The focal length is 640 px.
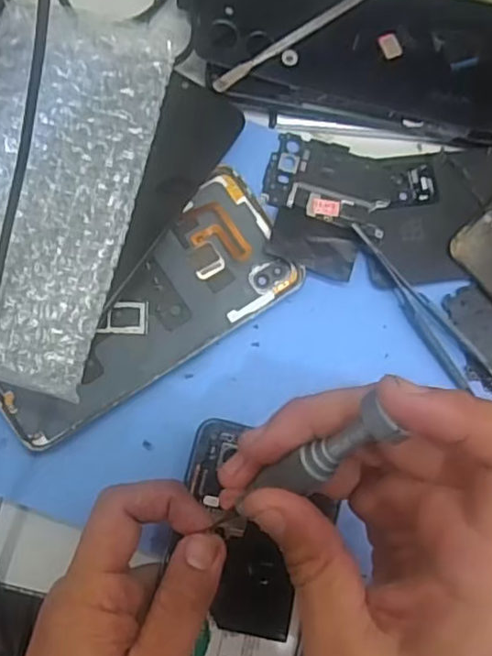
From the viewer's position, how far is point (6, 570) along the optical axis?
11.18 inches

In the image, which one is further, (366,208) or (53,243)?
(366,208)

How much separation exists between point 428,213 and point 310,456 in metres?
0.184

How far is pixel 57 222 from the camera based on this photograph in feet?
0.935

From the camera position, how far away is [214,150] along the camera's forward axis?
12.85 inches

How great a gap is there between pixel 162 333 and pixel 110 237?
0.174 feet

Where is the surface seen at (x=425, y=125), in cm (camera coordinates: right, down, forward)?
(9.5, -10.7, 35.3)

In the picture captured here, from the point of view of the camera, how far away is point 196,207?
12.91 inches

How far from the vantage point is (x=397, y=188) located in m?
0.347

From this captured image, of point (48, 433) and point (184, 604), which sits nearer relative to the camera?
point (184, 604)

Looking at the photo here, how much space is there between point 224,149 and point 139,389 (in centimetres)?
12.7

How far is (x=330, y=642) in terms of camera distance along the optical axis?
200 millimetres

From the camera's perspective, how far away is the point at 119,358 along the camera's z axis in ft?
1.005

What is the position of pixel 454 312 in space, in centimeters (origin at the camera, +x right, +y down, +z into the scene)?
(10.8, -0.7, 33.5)

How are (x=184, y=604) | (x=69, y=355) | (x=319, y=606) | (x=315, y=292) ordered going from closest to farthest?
(x=319, y=606)
(x=184, y=604)
(x=69, y=355)
(x=315, y=292)

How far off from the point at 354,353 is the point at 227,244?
84 mm

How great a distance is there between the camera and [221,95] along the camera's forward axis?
33.7 centimetres

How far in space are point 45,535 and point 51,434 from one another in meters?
0.049

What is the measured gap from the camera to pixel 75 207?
0.288m

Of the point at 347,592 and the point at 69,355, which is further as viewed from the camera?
the point at 69,355

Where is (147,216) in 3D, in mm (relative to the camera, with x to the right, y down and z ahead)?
(-46, -51, 301)

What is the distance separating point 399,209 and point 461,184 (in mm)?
36

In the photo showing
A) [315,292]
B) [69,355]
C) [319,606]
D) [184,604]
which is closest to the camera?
[319,606]
